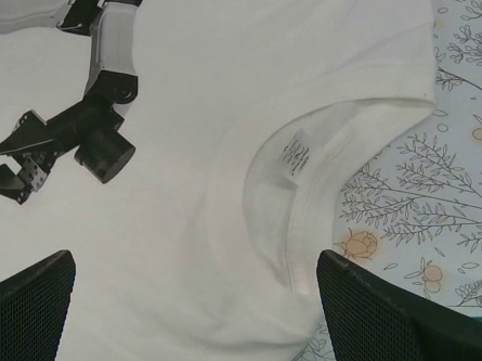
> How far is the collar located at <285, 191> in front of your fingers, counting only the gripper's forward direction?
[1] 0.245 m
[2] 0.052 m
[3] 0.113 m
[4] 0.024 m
3
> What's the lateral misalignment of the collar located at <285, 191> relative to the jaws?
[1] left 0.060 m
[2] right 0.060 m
2
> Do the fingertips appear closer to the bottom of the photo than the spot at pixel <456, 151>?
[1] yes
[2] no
1
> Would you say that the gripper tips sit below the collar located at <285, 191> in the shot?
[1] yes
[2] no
1
